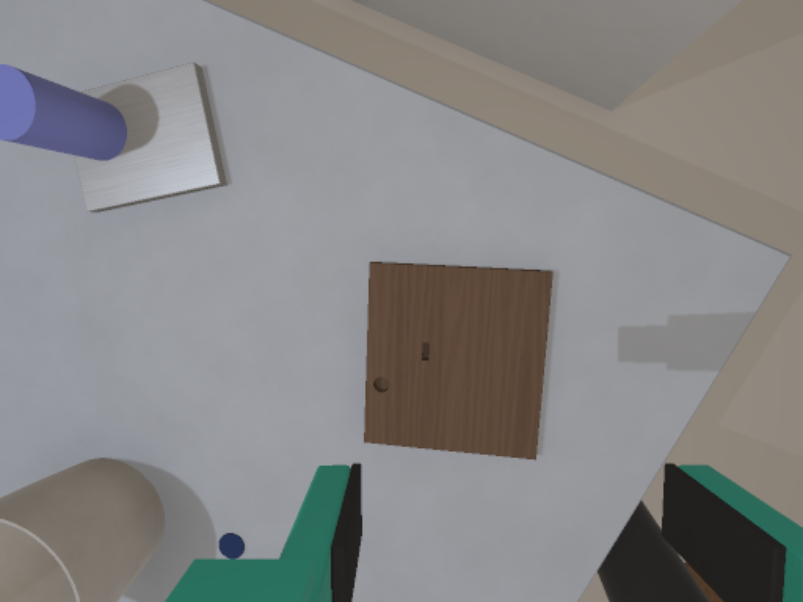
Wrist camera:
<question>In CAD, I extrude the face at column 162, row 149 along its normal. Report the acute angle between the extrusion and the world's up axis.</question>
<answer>About 0°.</answer>
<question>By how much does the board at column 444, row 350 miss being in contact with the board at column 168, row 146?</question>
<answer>About 11.8cm.</answer>
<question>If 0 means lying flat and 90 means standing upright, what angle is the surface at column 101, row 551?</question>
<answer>About 86°.</answer>
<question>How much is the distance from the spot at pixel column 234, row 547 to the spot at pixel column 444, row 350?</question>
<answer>About 23.8cm.</answer>
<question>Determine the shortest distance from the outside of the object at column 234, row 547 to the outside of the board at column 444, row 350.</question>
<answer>About 13.8cm.</answer>
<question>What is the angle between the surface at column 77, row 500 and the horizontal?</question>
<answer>About 85°.</answer>
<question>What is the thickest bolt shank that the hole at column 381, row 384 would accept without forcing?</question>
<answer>About 1.1cm.</answer>
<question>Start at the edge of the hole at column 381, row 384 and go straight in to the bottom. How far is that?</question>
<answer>About 0.7cm.</answer>
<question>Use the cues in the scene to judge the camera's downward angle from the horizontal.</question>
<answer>About 79°.</answer>
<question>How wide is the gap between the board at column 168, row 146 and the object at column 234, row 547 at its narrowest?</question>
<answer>About 26.6cm.</answer>
